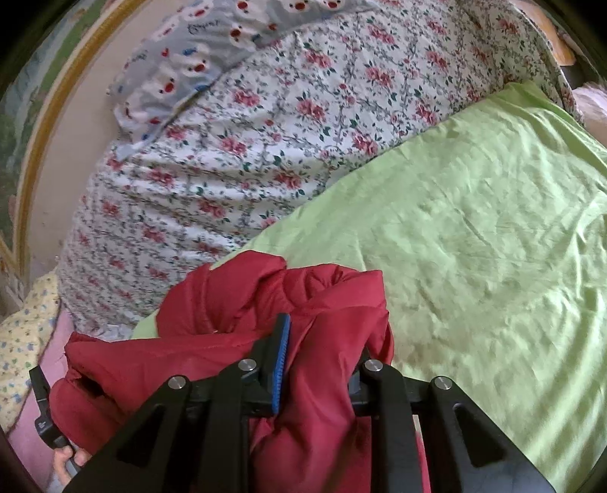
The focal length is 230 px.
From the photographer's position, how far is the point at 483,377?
124 mm

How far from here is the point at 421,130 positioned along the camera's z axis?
0.338 metres

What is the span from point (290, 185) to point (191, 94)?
10.28 inches

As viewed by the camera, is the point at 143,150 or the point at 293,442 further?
the point at 143,150

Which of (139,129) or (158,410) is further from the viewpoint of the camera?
(139,129)

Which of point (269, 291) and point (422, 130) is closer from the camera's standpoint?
point (269, 291)

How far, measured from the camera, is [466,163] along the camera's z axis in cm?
25.0

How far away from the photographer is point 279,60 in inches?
11.57

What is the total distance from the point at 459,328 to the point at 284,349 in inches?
6.15

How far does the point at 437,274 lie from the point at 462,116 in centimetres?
32.3

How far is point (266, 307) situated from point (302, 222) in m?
0.170

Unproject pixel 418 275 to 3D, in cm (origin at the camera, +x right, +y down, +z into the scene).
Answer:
(11.2, 1.6, 21.9)

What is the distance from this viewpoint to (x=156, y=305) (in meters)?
0.490

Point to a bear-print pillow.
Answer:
(197,64)

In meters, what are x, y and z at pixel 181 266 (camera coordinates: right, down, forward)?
(-0.266, 0.015, 0.440)

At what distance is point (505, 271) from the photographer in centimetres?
15.6

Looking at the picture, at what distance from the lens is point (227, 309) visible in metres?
0.279

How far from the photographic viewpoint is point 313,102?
326mm

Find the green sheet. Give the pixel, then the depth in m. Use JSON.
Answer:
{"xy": [474, 235], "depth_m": 0.199}
